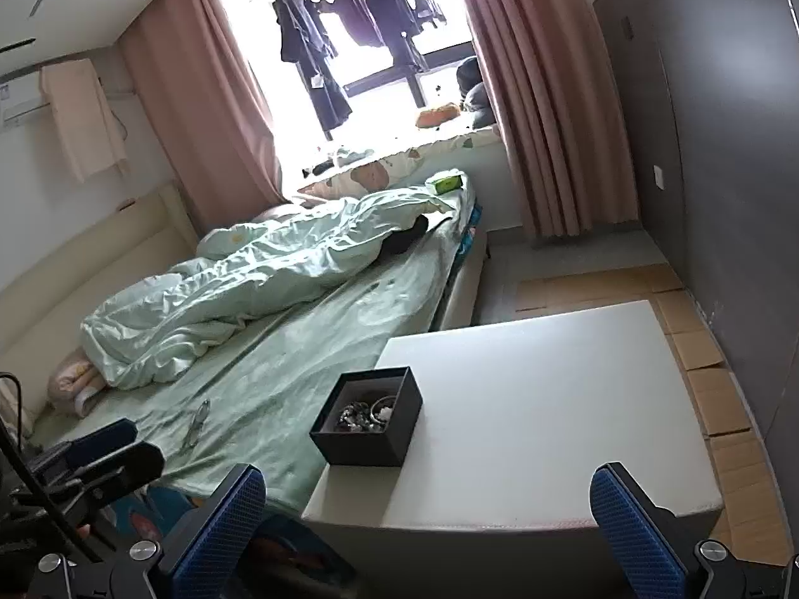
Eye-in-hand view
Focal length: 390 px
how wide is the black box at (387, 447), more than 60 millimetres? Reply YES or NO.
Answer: YES.
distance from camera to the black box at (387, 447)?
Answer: 42.4 centimetres from the camera.
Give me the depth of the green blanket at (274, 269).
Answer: Close to 101.3 centimetres.
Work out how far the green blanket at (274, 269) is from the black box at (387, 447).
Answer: Approximately 77.9 centimetres.
